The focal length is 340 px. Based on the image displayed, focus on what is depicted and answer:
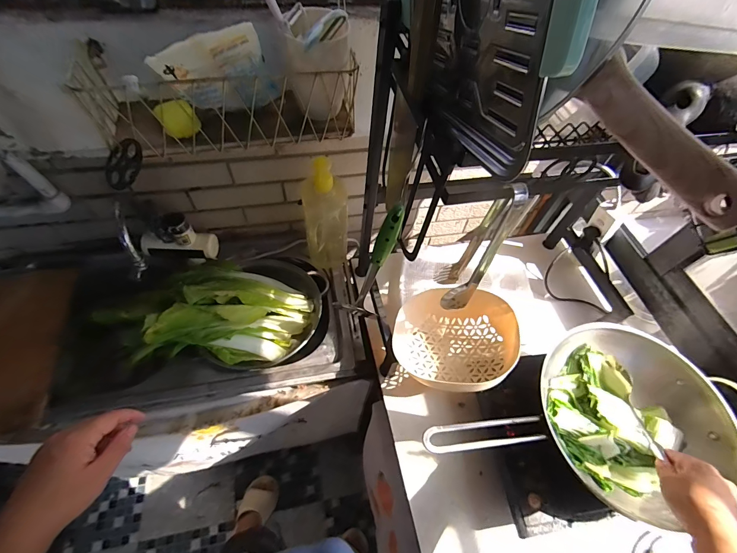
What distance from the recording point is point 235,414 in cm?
71.2

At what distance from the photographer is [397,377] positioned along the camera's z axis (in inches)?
27.37

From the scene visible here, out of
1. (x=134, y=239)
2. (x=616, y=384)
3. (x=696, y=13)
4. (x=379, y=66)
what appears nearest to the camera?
(x=696, y=13)

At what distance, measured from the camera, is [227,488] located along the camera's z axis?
1215mm

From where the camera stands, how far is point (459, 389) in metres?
0.604

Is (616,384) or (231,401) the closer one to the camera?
(616,384)

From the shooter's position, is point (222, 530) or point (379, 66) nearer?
point (379, 66)

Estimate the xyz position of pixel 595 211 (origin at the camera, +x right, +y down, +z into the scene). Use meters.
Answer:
(0.514, -0.147, 0.777)

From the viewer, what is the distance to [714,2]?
281 mm

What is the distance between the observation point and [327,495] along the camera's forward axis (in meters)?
1.231

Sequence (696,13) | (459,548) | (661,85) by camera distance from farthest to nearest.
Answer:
(459,548)
(661,85)
(696,13)

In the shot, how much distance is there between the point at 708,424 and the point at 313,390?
0.689 m

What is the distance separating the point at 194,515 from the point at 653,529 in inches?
50.88

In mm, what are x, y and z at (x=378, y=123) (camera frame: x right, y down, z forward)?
(14, -224, 502)

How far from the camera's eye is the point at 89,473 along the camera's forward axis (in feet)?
1.100

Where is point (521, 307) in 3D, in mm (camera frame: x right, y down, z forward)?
(342, 69, 764)

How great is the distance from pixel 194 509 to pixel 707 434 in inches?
55.90

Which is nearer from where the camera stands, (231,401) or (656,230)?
(231,401)

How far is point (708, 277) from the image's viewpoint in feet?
4.283

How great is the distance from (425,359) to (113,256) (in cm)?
78.9

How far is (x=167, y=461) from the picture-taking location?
36.43 inches

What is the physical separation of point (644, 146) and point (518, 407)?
19.79 inches

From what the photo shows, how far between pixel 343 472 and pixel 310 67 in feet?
4.193
